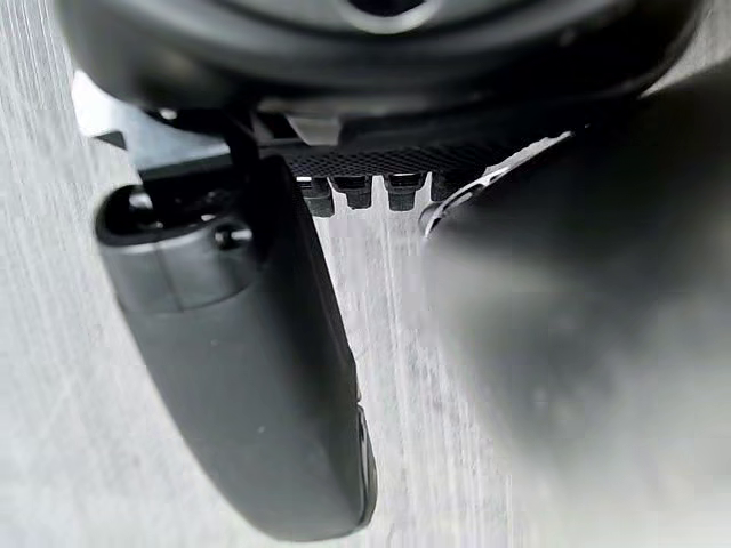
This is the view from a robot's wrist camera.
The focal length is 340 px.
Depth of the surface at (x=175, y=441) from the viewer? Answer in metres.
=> 0.860 m
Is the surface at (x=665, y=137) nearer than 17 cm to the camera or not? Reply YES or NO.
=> YES
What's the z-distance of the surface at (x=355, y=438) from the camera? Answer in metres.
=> 0.076 m
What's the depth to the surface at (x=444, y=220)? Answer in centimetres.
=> 10.9 cm
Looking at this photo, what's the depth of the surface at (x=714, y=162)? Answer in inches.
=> 2.8 in
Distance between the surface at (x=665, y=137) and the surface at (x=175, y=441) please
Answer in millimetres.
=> 1054 mm
